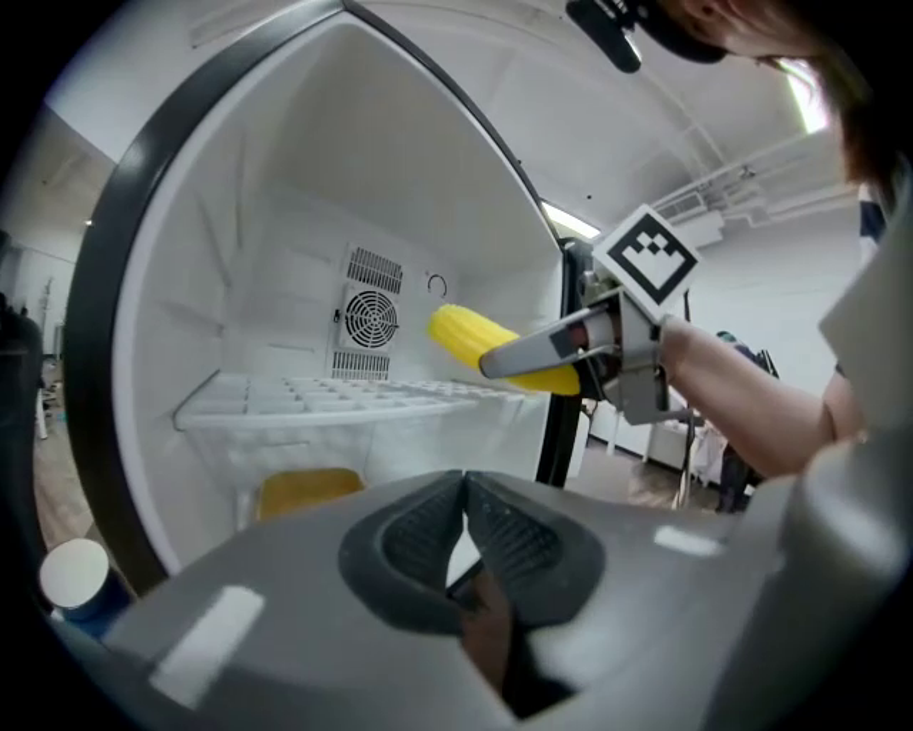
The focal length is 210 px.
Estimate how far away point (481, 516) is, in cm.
9.0
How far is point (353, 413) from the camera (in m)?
0.12
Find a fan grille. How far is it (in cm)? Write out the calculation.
Location: (373, 326)
Edges: (371, 291), (371, 347)
Span in pixels = 347 - 291 = 56 px
Physical span ~ 8.0 cm
Depth = focal length * physical span / span in pixels = 210 * 8.0 / 56 = 30.0 cm
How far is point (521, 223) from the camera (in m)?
0.25
